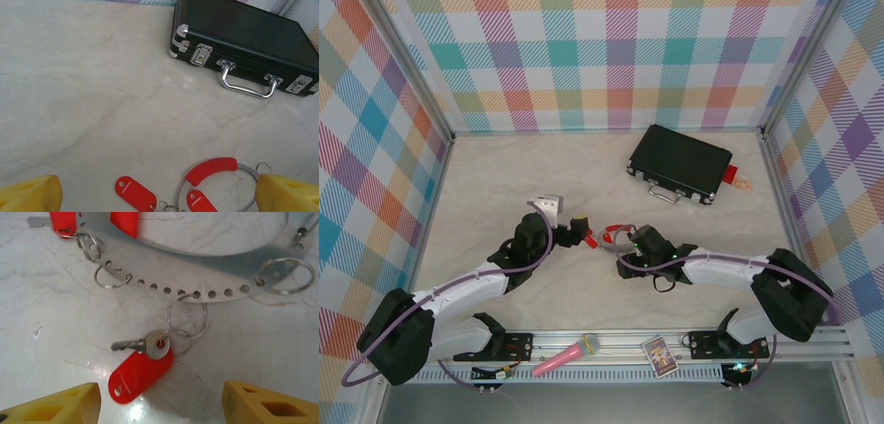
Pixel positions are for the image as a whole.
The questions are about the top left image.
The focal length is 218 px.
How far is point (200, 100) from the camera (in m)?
0.350
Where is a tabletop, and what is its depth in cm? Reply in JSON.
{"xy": [65, 82], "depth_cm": 30.0}
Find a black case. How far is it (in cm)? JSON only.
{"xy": [248, 43], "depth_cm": 37.5}
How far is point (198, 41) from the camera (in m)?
0.358
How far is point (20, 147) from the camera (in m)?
0.229
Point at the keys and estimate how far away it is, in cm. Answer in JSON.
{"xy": [136, 194], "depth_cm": 22.9}
